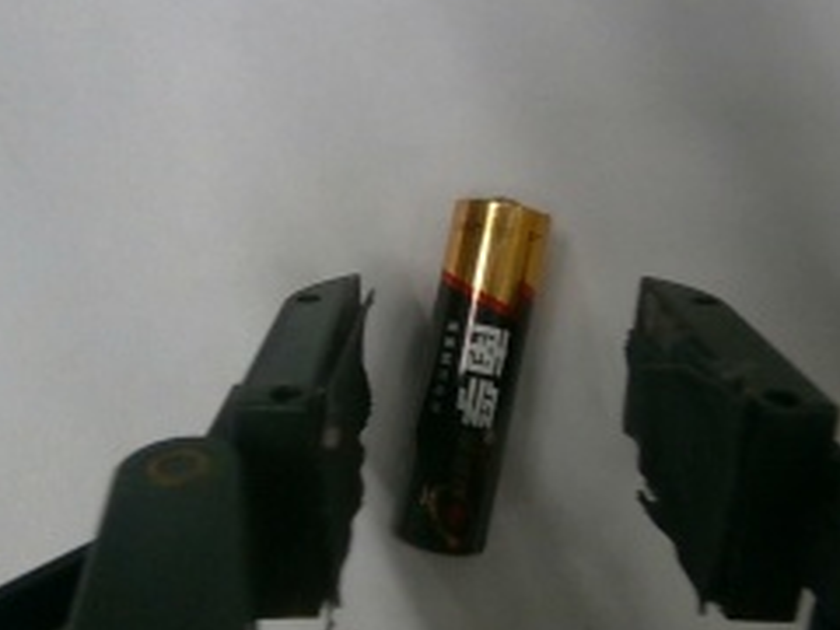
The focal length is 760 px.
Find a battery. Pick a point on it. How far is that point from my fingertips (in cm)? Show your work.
Where the fingertips would meet: pixel (482, 344), depth ≈ 11.2 cm
Battery: pixel (498, 229), depth ≈ 10.5 cm
Ahead = object depth - fingertip depth = 10.5 - 11.2 = -0.7 cm
Right of the fingertips ≈ 0.2 cm
Down from the fingertips ≈ -1.6 cm
Total distance = sqrt(ahead^2 + right^2 + down^2) = sqrt((-0.7)^2 + 0.2^2 + (-1.6)^2) = 1.8 cm
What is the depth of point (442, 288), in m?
0.109
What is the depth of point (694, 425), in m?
0.078
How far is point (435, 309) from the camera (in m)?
0.109
